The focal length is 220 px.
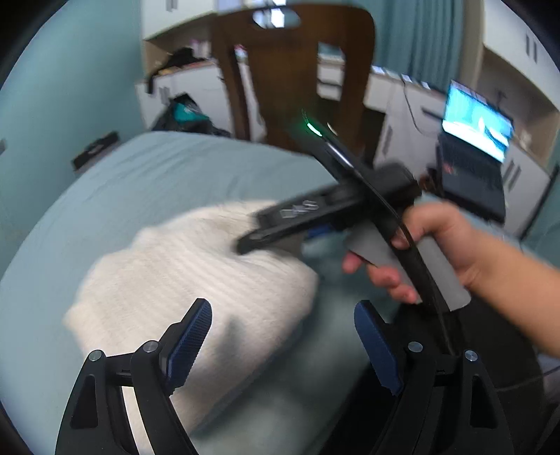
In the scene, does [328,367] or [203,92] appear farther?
[203,92]

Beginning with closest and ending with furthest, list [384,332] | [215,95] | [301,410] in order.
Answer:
[384,332] < [301,410] < [215,95]

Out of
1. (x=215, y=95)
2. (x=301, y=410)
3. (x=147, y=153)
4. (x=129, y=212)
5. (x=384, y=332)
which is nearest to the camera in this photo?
(x=384, y=332)

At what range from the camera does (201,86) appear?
0.991 metres

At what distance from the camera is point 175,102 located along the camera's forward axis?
1.035m

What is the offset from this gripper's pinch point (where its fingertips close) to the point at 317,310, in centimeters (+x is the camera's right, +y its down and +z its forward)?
(4.8, 6.1, 14.8)

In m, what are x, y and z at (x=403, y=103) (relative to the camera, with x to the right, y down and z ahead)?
(0.547, -0.612, 0.711)

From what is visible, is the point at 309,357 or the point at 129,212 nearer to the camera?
the point at 309,357

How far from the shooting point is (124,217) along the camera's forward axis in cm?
38.5

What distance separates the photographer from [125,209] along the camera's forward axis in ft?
1.322

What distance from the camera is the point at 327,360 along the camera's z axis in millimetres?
235

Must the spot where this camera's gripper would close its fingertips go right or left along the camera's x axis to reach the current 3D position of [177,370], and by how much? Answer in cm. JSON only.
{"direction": "left", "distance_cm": 4.1}

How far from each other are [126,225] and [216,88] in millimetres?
1035

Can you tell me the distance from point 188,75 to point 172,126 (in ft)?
1.200

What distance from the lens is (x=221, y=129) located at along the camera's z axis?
106.0cm

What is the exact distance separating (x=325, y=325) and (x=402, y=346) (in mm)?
210

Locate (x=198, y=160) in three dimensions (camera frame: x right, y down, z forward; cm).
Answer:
(-22.5, -21.6, 52.4)

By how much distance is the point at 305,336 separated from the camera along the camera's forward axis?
256mm

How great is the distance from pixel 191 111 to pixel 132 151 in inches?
26.04

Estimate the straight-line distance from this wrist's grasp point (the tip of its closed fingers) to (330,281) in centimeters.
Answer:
19.1

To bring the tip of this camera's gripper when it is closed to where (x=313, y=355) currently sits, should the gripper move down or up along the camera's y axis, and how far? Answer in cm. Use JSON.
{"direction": "down", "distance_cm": 10.9}

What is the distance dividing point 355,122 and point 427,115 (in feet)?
1.924

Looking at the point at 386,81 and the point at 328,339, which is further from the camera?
the point at 386,81

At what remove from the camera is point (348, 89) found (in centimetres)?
39.6

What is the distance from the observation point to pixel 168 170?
19.56 inches

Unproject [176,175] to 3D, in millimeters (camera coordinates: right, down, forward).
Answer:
(-264, -160, 478)

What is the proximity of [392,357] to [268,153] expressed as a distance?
21.82 inches
